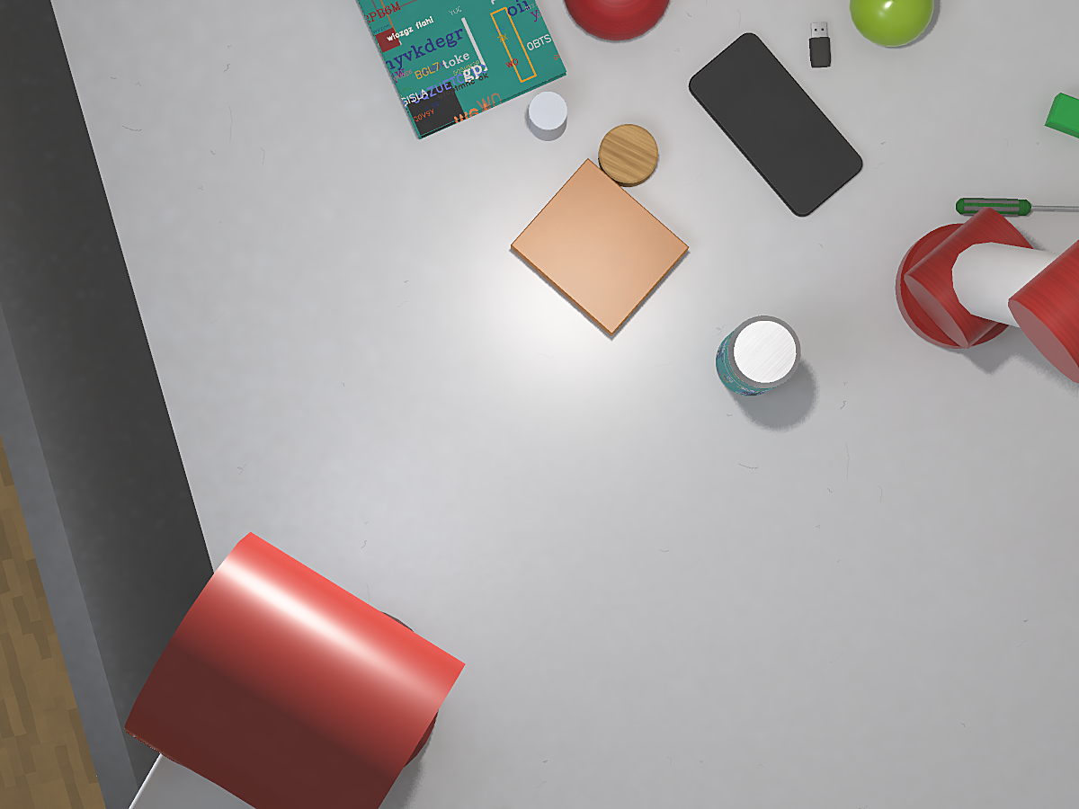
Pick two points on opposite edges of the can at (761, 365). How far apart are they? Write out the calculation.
Actual span ≈ 5.2 cm
Opposite edges: (741, 323), (773, 388)
Apparent span = √((773 − 741)² + (388 − 323)²) = 72 px
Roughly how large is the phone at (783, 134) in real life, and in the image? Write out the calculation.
Actual span ≈ 14.0 cm
Opposite edges: (717, 56), (833, 193)
Apparent span = √((833 − 717)² + (193 − 56)²) = 180 px
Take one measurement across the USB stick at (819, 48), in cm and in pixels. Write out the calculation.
Actual span ≈ 3.6 cm
Opposite edges: (818, 22), (821, 67)
Apparent span = √((821 − 818)² + (67 − 22)²) = 45 px
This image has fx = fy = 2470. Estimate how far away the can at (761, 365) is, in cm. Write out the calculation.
Distance = focal length × actual span ÷ apparent span = 2470 × 5.2 ÷ 72 = 178.4 cm
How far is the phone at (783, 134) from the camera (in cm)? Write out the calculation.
Distance = focal length × actual span ÷ apparent span = 2470 × 14.0 ÷ 180 = 192.1 cm
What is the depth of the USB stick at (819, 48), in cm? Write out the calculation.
Distance = focal length × actual span ÷ apparent span = 2470 × 3.6 ÷ 45 = 197.6 cm
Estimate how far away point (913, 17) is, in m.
1.875
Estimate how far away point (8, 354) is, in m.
1.373
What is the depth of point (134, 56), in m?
1.928
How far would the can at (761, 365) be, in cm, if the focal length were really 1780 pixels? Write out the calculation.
Distance = focal length × actual span ÷ apparent span = 1780 × 5.2 ÷ 72 = 128.6 cm
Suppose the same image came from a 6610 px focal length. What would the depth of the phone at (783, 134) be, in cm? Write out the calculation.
Distance = focal length × actual span ÷ apparent span = 6610 × 14.0 ÷ 180 = 514.1 cm
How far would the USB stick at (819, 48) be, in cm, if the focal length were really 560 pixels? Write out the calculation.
Distance = focal length × actual span ÷ apparent span = 560 × 3.6 ÷ 45 = 44.8 cm
